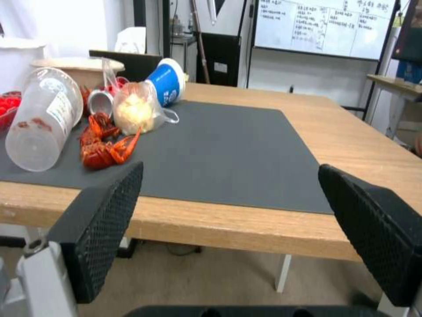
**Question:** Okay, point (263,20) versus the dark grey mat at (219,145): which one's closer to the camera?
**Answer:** dark grey mat at (219,145)

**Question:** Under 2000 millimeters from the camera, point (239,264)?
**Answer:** yes

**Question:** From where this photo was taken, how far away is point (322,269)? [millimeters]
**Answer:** 1162

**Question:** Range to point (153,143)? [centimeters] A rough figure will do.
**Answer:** 37

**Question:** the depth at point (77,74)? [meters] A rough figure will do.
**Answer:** 0.49

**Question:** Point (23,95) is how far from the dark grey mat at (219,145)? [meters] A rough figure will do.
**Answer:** 0.30

